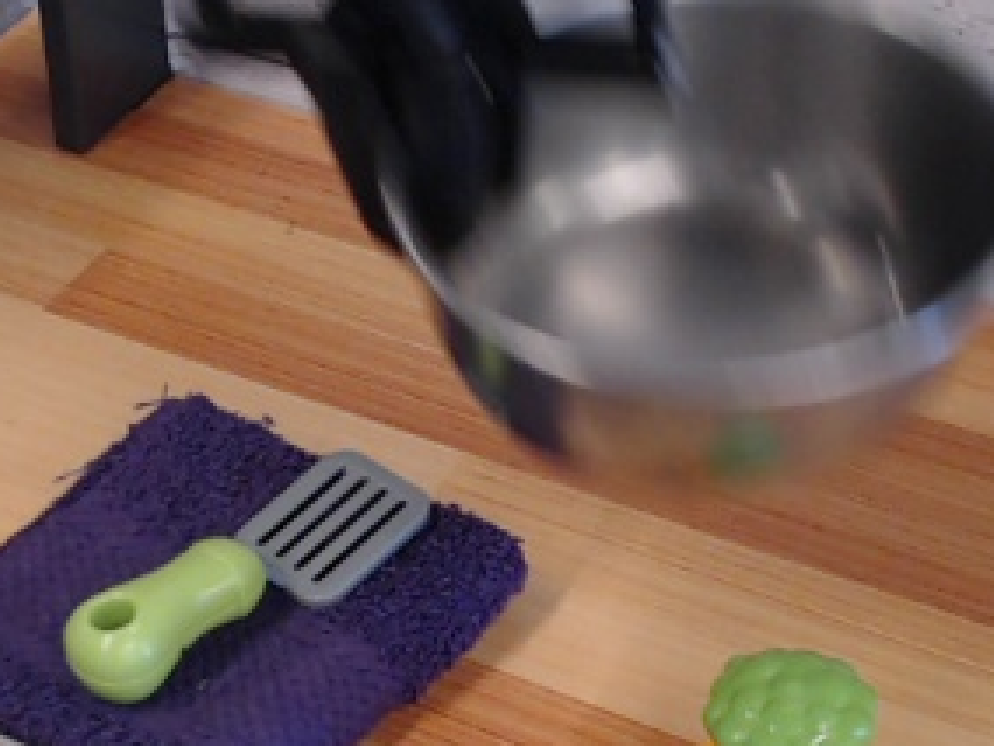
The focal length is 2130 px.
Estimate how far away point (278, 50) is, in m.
0.425
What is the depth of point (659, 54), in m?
0.392
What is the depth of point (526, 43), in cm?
40.1
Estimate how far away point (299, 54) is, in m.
0.423
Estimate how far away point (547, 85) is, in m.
0.402
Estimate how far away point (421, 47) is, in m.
0.408
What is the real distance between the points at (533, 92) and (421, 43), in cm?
2.4
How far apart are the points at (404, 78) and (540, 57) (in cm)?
3.1
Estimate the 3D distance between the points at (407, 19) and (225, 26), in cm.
3.8
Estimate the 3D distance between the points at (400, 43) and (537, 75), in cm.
2.9
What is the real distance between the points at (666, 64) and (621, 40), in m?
0.011
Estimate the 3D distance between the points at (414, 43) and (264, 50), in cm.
3.5
